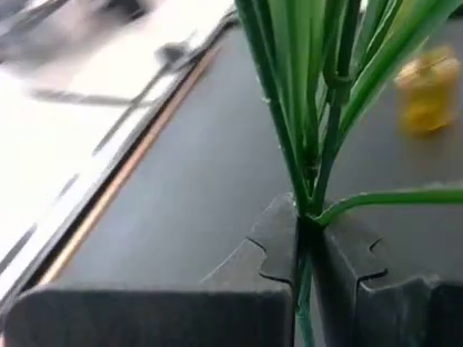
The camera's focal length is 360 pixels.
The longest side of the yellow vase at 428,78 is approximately 10 centimeters.
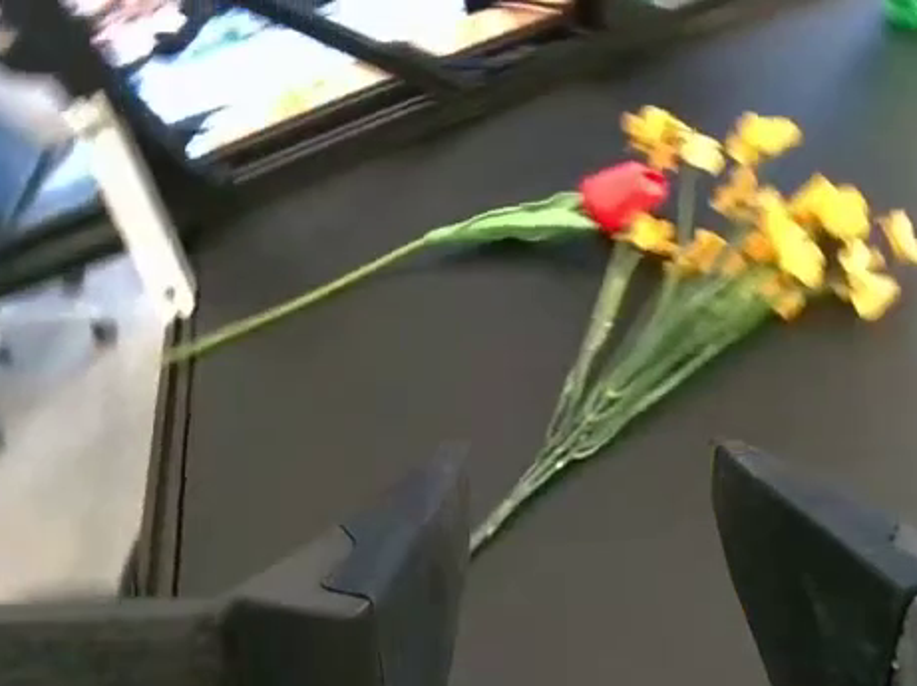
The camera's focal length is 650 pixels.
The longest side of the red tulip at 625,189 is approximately 5 centimeters.
